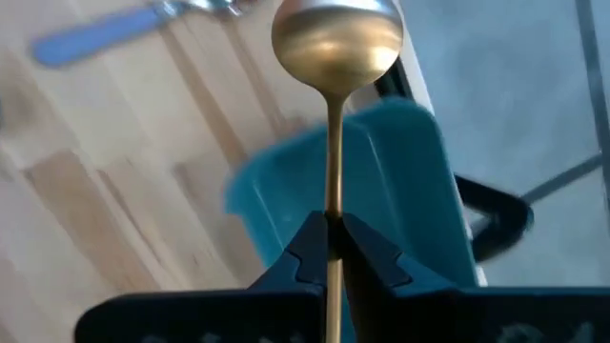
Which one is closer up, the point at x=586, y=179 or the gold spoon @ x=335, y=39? gold spoon @ x=335, y=39
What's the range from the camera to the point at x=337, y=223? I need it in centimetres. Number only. 9.6
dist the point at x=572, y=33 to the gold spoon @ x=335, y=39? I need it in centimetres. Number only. 178.4
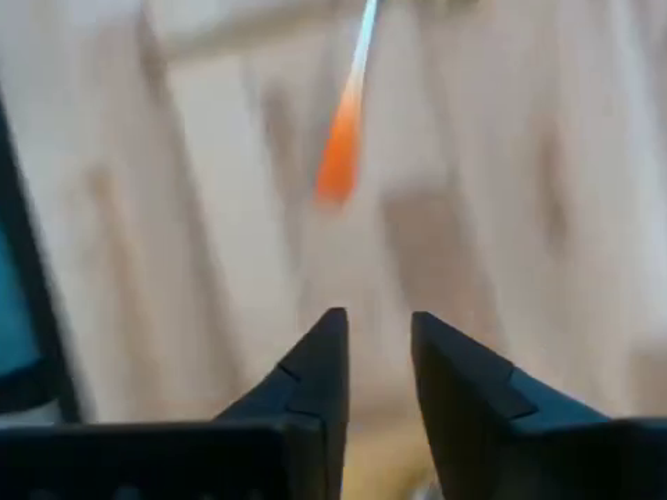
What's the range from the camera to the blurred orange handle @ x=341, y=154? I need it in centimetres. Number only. 22.4
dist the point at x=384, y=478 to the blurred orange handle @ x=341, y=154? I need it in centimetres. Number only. 15.9
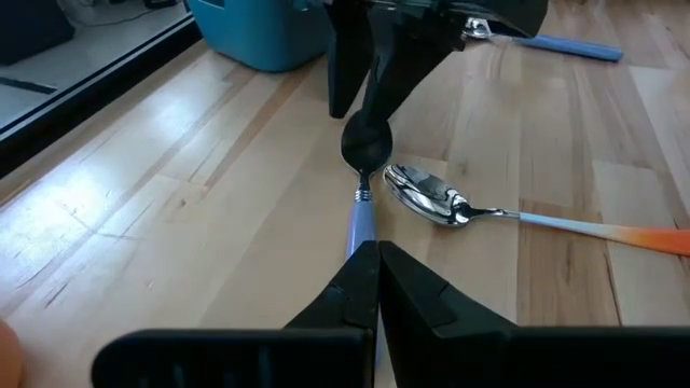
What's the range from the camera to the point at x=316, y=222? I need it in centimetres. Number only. 19.7
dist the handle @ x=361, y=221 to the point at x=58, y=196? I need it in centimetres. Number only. 19.1
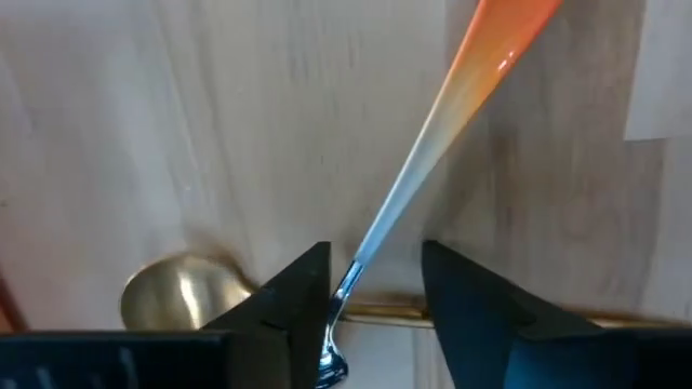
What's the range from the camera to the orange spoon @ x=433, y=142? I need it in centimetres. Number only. 9.2
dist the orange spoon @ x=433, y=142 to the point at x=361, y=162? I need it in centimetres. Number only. 2.0
